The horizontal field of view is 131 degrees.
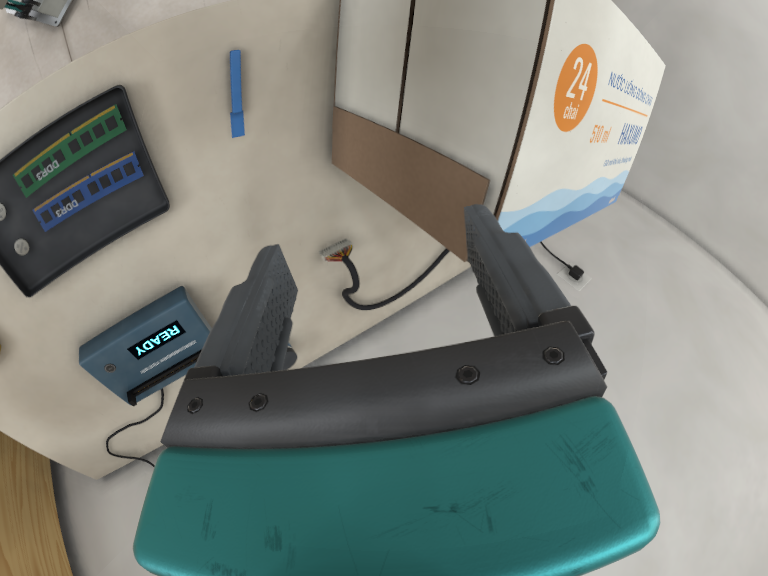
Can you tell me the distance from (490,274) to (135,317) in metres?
0.435

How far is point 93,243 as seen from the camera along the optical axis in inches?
10.76

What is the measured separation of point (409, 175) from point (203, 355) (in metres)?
0.252

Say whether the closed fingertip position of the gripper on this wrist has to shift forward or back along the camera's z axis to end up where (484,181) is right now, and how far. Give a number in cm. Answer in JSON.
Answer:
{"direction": "forward", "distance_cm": 7.8}

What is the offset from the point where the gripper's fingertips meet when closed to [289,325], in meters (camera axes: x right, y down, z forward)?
(-0.036, 0.033, -0.015)

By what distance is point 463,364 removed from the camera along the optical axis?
0.063 metres

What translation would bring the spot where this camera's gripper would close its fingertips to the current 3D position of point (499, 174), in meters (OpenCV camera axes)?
(0.087, -0.064, 0.070)

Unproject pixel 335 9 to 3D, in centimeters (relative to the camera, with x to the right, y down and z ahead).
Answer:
(-5.4, -31.2, 28.1)

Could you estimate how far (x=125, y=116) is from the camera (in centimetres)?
22.6

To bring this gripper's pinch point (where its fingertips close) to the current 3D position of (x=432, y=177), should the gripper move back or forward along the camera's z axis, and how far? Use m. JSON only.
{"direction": "forward", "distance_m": 0.122}

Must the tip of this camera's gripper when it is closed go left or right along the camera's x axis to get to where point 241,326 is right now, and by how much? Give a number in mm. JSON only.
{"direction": "left", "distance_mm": 43}

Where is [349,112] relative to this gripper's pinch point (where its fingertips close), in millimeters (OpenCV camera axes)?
(-34, -179, 185)

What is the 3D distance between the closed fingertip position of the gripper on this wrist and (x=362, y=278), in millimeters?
460

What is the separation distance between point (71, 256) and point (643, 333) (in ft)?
3.713

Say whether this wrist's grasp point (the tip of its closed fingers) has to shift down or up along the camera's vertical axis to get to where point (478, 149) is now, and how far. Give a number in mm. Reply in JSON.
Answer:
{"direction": "up", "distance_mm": 86}

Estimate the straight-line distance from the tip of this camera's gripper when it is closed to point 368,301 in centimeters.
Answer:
51.7

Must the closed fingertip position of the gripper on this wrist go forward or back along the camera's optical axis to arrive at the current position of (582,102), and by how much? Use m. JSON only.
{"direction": "forward", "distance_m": 0.058}

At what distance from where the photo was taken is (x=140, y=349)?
1.171ft

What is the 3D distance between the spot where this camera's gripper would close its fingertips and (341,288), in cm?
44.6

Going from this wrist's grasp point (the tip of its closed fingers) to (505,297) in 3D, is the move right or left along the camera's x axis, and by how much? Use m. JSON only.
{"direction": "right", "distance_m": 0.039}
